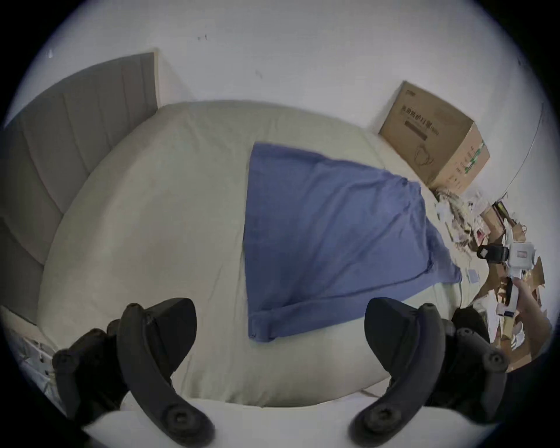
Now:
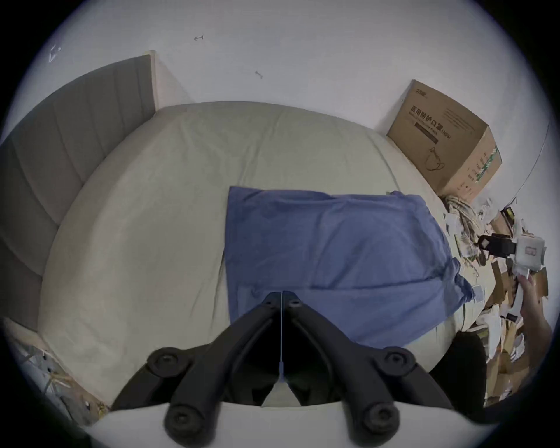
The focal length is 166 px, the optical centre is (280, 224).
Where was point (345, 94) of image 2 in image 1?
[339, 95]
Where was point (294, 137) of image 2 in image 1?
[294, 132]
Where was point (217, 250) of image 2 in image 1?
[236, 223]
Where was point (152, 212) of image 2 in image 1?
[167, 193]
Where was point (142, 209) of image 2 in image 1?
[156, 190]
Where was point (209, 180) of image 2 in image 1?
[222, 165]
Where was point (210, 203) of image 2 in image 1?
[225, 184]
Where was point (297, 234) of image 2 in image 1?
[307, 211]
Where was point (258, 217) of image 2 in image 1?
[270, 196]
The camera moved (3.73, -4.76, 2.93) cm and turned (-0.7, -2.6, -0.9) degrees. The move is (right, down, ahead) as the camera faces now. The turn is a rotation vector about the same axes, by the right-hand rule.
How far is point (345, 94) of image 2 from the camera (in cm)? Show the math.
In image 1: (339, 95)
Lens distortion: too large to triangulate
Depth by eye ≈ 71.7 cm
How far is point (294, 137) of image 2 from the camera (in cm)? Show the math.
In image 1: (294, 132)
Lens distortion: too large to triangulate
Depth by eye ≈ 51.9 cm
